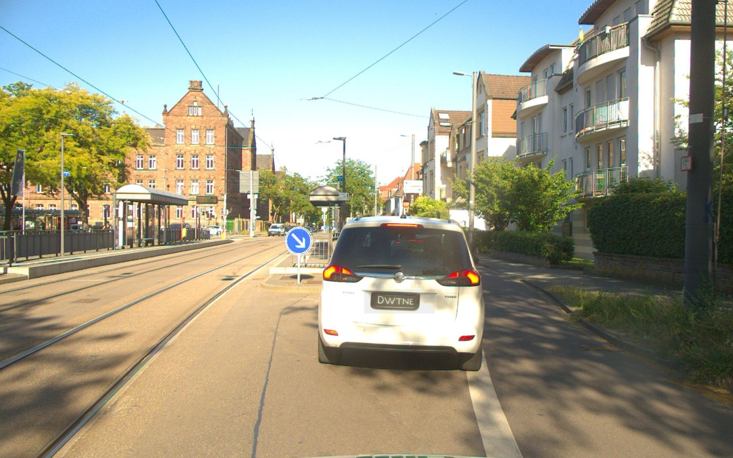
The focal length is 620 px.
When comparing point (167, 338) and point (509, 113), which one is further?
point (509, 113)

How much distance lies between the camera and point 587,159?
98.8 feet

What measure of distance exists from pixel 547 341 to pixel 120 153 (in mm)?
56178

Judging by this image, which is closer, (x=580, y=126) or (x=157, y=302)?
(x=157, y=302)

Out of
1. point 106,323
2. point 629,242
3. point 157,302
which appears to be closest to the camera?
point 106,323

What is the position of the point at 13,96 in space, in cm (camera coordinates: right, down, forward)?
(-3213, -1154, 5675)

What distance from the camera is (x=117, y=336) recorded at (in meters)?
8.64

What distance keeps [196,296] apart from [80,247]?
15.6m

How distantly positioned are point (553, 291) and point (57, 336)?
34.8 ft

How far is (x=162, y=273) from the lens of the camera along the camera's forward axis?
19942mm

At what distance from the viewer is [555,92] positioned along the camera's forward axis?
3439 centimetres

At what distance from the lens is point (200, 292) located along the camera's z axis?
14.2 meters

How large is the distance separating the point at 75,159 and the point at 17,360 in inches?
1878

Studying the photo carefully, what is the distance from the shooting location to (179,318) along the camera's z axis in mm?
10215

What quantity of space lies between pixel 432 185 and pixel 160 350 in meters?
62.5

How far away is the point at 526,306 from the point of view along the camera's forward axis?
12.6 meters

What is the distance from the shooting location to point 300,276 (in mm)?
16901

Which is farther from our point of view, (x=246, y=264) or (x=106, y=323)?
(x=246, y=264)

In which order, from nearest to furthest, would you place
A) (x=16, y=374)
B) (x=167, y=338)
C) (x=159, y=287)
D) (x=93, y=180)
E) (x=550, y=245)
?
1. (x=16, y=374)
2. (x=167, y=338)
3. (x=159, y=287)
4. (x=550, y=245)
5. (x=93, y=180)

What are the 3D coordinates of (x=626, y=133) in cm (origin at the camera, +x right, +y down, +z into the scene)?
(1092, -384, 2594)

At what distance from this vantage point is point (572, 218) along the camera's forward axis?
109 ft

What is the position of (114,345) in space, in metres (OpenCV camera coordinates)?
(-3.27, 1.44, 8.11)

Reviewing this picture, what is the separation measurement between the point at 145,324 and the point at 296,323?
2.34m
